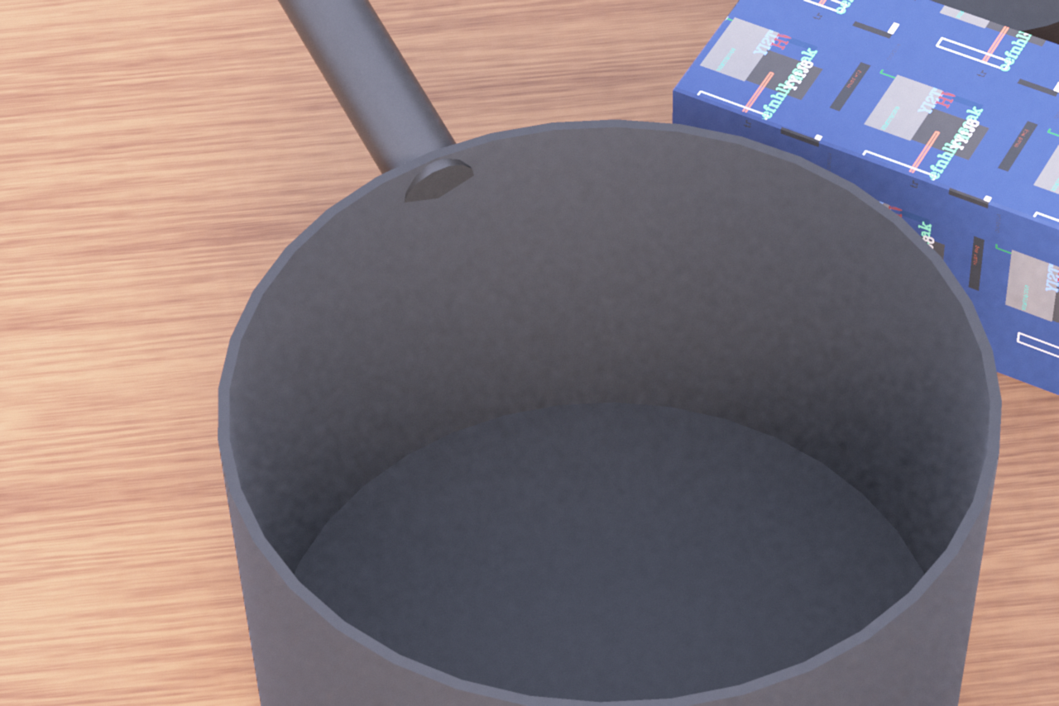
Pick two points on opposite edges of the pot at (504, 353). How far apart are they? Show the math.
Actual span ≈ 19.7 cm
Endpoints: (227, 353), (992, 353)
Span in pixels = 992 - 227 = 765 px
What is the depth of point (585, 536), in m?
1.056
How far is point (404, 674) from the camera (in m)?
0.890
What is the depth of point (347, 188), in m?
1.156
